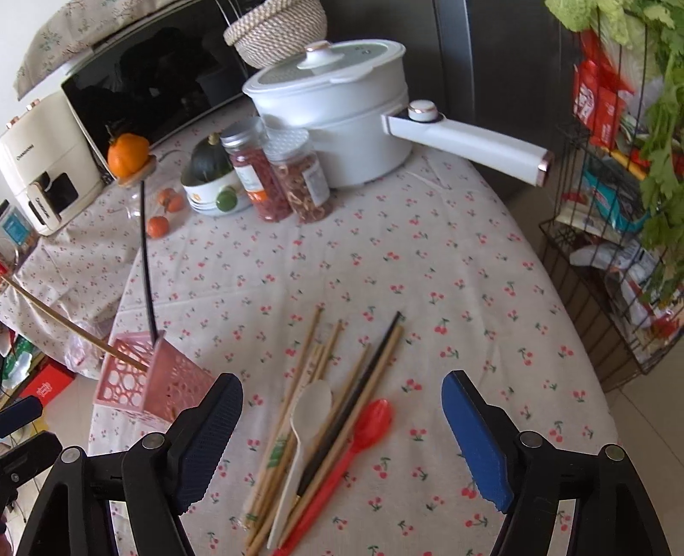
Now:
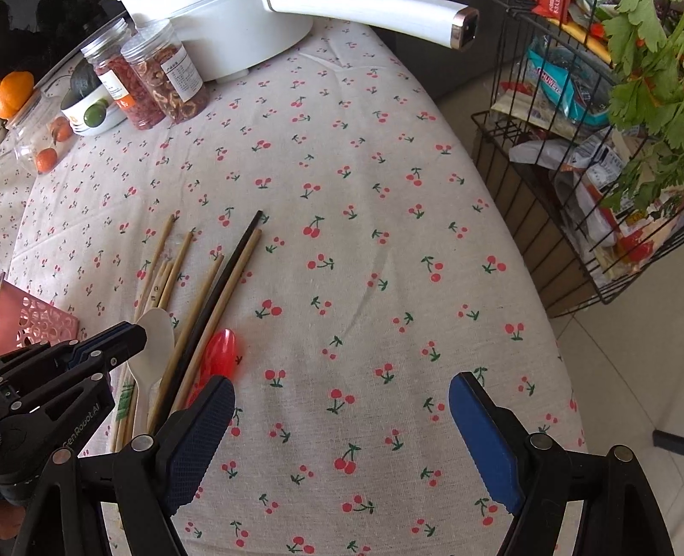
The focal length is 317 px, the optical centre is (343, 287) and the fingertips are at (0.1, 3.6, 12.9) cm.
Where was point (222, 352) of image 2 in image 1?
[378, 415]
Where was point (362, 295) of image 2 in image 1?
[480, 376]
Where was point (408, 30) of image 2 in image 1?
[501, 168]
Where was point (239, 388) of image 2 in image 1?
[388, 441]
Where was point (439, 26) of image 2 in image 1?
[525, 167]
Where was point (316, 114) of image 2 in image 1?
[431, 233]
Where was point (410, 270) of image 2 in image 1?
[510, 357]
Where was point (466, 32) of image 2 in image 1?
[547, 174]
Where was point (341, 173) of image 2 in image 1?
[458, 285]
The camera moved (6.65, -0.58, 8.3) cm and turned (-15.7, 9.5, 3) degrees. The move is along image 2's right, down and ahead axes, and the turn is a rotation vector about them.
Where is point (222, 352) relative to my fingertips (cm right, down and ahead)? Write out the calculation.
Match in image 1: (378, 415)
Lens distortion: too large to triangulate
Depth ≈ 18.6 cm
Right of the camera ≈ -7.7 cm
Down from the camera ≈ 4.1 cm
From the fingertips = (right, down, depth) - fingertips = (-7.7, 4.1, 18.6) - (0.1, 3.6, 12.9) = (-7.8, 0.5, 5.7) cm
Would the fingertips close on that exact spot? no
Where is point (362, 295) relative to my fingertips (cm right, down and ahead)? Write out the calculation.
Match in image 1: (480, 376)
Lens distortion: too large to triangulate
Depth ≈ 19.9 cm
Right of the camera = (x - centre x) · depth / focal length = (362 - 343) · 19.9 / 317 = 1.2 cm
Down from the camera = (y - centre y) · depth / focal length = (295 - 287) · 19.9 / 317 = 0.5 cm
From the fingertips = (right, down, depth) - fingertips = (1.2, 0.5, 19.9) - (0.1, 3.6, 12.9) = (1.1, -3.1, 7.0) cm
Would the fingertips close on that exact spot? no
